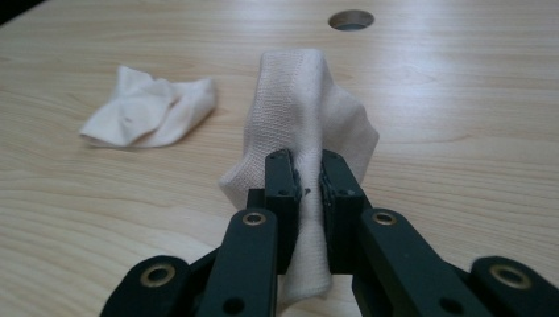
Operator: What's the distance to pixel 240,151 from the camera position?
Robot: 21.2 cm.
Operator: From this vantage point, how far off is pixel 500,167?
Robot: 17.3 cm.
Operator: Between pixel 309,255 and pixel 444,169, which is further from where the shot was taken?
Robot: Pixel 444,169.
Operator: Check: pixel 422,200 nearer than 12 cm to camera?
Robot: No.
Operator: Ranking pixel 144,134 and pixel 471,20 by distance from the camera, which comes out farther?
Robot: Pixel 471,20.
